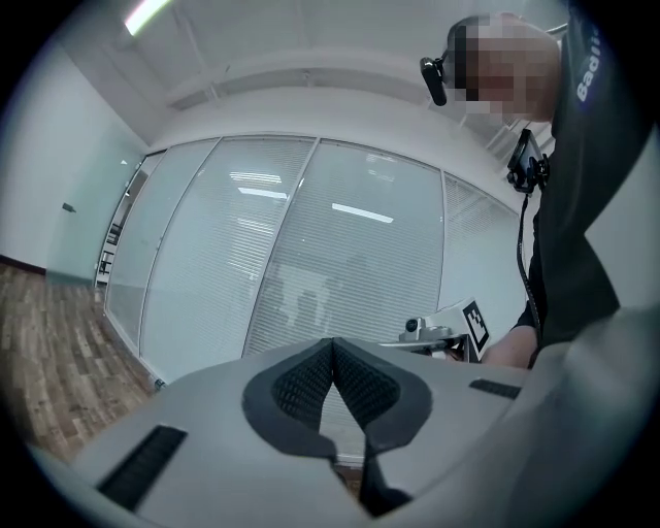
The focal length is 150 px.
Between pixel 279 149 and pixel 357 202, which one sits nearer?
pixel 357 202

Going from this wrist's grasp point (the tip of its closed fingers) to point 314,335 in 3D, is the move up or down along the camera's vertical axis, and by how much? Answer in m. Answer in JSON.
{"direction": "down", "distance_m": 0.368}

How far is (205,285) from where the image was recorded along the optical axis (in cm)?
92.1

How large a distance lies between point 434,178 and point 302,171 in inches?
44.53

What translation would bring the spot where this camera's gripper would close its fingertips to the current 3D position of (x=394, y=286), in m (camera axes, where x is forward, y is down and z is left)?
(0.810, 0.088, -0.391)

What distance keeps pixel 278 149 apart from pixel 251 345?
5.248ft

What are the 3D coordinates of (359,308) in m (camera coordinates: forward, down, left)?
(0.891, 0.269, -0.173)

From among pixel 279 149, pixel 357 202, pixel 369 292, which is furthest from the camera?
pixel 279 149

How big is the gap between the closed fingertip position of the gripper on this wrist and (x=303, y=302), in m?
0.830

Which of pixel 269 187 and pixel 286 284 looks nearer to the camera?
pixel 286 284

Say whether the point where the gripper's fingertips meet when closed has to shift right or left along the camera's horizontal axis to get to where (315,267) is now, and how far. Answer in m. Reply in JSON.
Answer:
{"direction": "left", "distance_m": 0.100}

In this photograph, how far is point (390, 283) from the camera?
92.5cm

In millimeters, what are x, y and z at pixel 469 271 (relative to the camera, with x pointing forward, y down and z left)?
(940, 63, -1048)

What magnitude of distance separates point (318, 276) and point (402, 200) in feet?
2.745

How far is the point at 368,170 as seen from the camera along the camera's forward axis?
3.680 ft

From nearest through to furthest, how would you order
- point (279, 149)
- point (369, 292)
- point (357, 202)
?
1. point (369, 292)
2. point (357, 202)
3. point (279, 149)

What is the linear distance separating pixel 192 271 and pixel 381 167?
5.546 ft

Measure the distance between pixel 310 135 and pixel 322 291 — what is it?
4.542ft

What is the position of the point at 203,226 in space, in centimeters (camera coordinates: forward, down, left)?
(102.6, -29.5, 100.5)

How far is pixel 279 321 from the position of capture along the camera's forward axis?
0.877 metres

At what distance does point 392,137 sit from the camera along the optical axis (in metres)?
1.219

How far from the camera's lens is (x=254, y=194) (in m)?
1.081

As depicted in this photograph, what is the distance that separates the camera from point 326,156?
1161 mm

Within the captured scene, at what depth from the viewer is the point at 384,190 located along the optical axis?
1.078 metres

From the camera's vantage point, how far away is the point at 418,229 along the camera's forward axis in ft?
3.306

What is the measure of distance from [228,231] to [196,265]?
14.12 inches

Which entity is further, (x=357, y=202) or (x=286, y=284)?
(x=357, y=202)
